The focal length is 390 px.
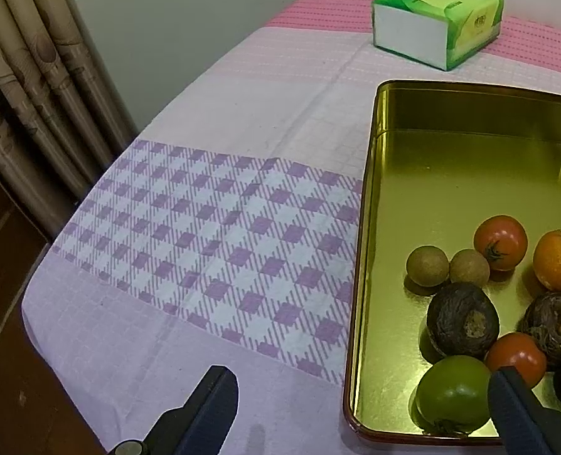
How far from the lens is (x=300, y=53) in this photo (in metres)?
0.41

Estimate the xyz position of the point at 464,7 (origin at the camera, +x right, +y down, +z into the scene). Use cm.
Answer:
(16.8, -22.8, 31.1)

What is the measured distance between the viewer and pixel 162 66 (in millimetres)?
868

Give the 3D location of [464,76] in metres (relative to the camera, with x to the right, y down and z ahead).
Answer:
(0.174, -0.157, 0.334)

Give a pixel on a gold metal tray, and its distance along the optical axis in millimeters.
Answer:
(466,156), 260 millimeters

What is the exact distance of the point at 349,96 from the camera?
33.6 cm

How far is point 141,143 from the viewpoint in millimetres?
365

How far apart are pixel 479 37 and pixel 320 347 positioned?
1.191 feet

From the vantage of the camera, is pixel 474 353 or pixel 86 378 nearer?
pixel 474 353

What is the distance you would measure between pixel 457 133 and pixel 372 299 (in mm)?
160

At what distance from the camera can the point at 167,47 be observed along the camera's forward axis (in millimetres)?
808

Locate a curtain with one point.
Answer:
[2,18]

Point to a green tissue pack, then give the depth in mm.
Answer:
(438, 22), 310 mm

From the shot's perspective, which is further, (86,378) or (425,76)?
(425,76)

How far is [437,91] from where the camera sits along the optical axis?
253 millimetres

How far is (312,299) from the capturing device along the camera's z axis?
21.8cm

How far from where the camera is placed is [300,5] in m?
0.53

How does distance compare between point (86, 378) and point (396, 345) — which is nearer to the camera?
point (396, 345)

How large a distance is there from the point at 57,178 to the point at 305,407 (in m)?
1.05

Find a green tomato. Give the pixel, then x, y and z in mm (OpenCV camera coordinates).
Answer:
[455, 394], at (71, 70, 139)

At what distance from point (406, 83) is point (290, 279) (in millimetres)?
160
